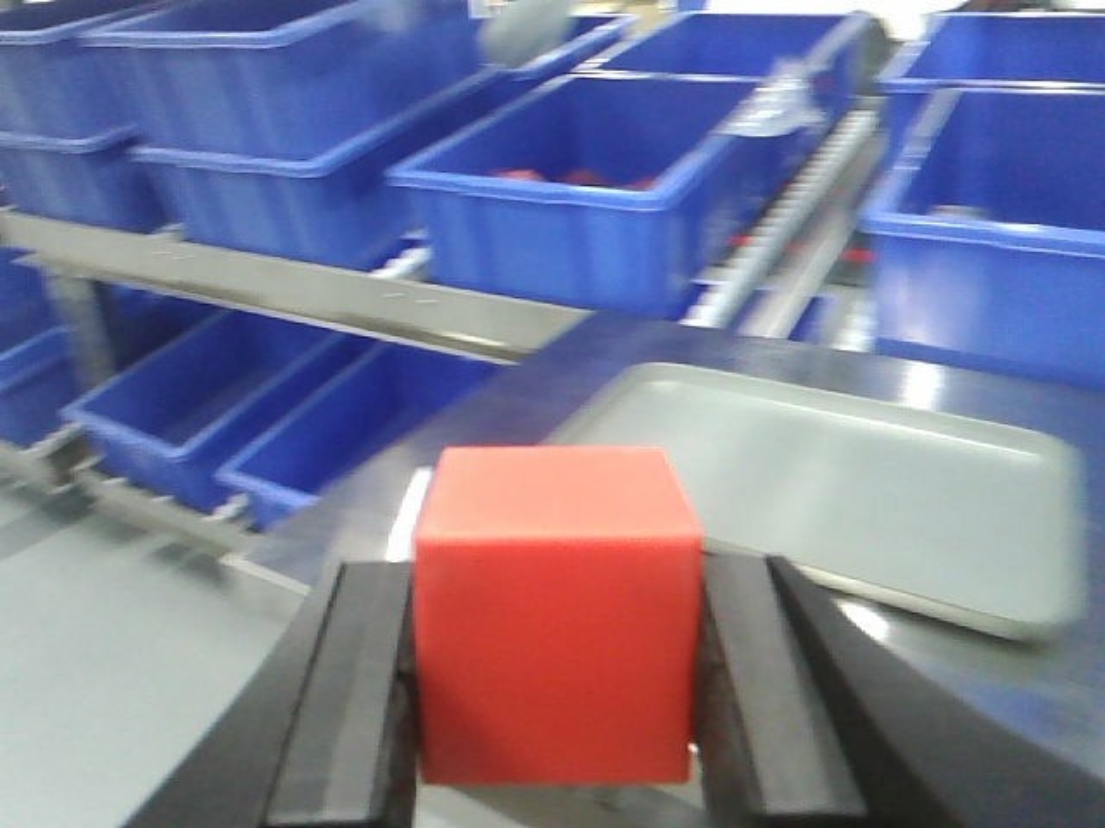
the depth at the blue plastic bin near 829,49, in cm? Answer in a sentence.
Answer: In this image, the depth of the blue plastic bin near 829,49 is roughly 131.8 cm.
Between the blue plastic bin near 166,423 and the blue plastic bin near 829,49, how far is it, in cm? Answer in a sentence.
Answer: The straight-line distance between the blue plastic bin near 829,49 and the blue plastic bin near 166,423 is 143.5 cm.
